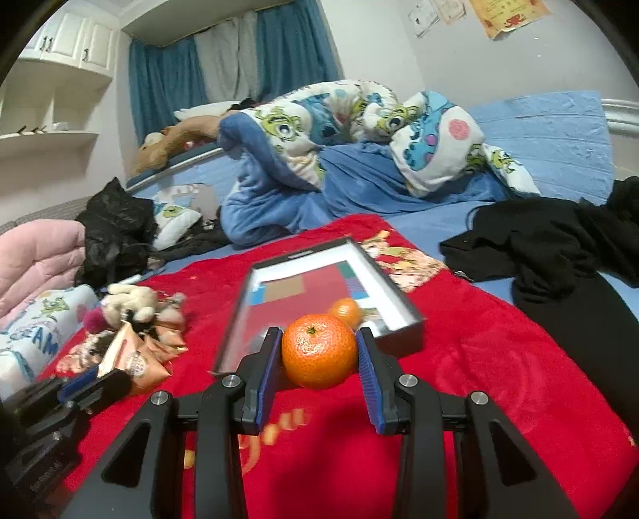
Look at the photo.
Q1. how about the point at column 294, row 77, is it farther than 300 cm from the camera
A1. no

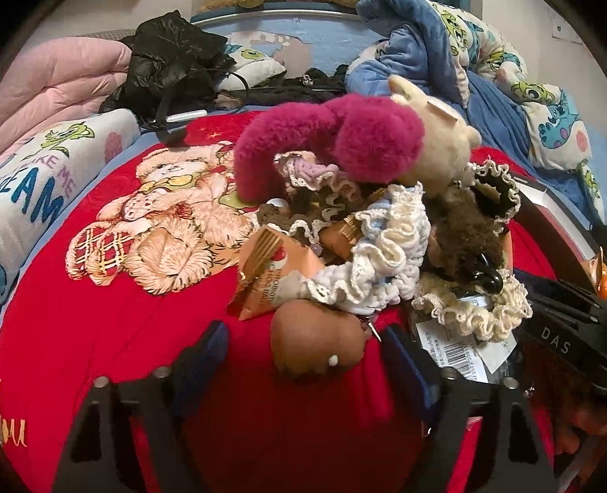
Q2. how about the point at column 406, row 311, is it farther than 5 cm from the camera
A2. yes

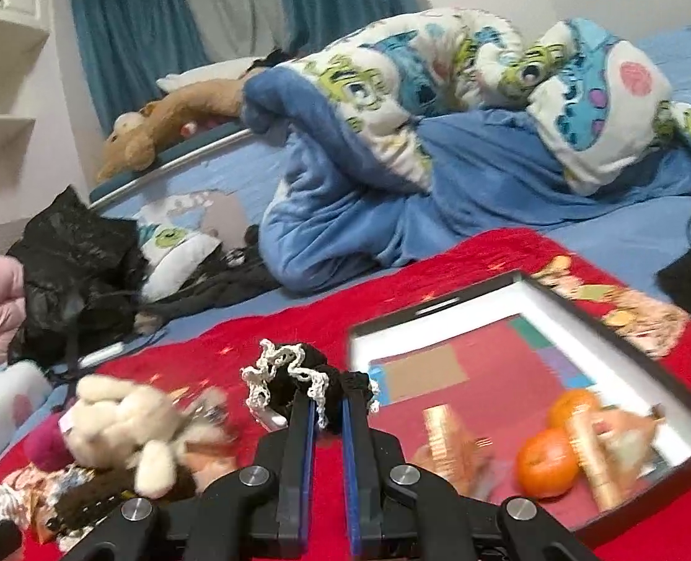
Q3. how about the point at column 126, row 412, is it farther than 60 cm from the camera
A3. no

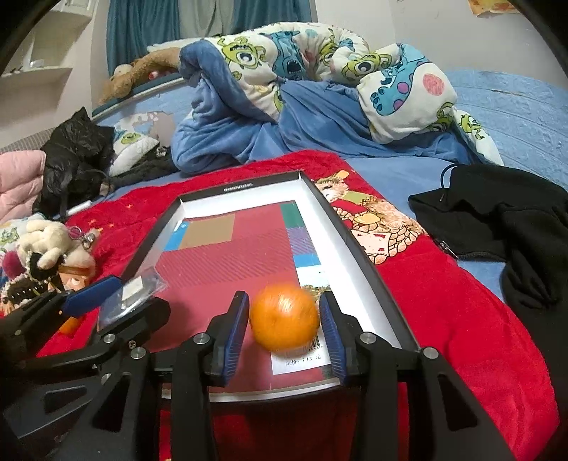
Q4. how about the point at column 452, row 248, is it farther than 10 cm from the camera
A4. yes

